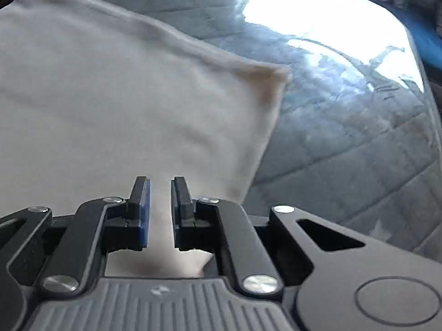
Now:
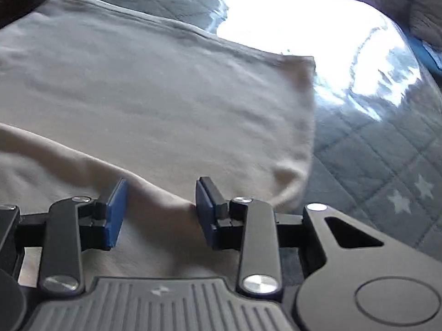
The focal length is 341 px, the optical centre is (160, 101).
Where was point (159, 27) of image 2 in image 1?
[130, 25]
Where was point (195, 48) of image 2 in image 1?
[160, 51]
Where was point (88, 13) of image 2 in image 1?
[64, 6]
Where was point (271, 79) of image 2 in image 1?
[232, 92]
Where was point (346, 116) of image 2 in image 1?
[311, 143]
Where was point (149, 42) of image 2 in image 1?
[115, 43]
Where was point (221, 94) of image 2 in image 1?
[170, 110]
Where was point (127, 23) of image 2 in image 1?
[99, 20]
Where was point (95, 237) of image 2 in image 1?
on the gripper
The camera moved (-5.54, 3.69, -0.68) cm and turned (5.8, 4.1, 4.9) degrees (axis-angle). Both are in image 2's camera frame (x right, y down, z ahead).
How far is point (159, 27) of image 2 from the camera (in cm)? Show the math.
In image 1: (130, 25)
Lens distortion: small
Without the rotation = (130, 25) rotated by (-5.8, -4.1, -4.9) degrees = (101, 64)
Parallax in x = 101 - 159 = -58 px
Pixels from centre = 101 - 160 = -59 px
Depth = (focal length * move right - pixels from centre * move ahead) / parallax = (341 * (-5.54) - (-59) * (-0.68)) / (-58) = (-1889.14 - 40.12) / (-58) = -1929.26 / (-58) = 33.3 cm
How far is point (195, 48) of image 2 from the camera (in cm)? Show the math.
In image 1: (160, 51)
Lens distortion: small
Without the rotation = (160, 51) rotated by (-5.8, -4.1, -4.9) degrees = (133, 87)
Parallax in x = 133 - 195 = -62 px
Pixels from centre = 133 - 160 = -27 px
Depth = (focal length * move right - pixels from centre * move ahead) / parallax = (341 * (-5.54) - (-27) * (-0.68)) / (-62) = (-1889.14 - 18.36) / (-62) = -1907.5 / (-62) = 30.8 cm
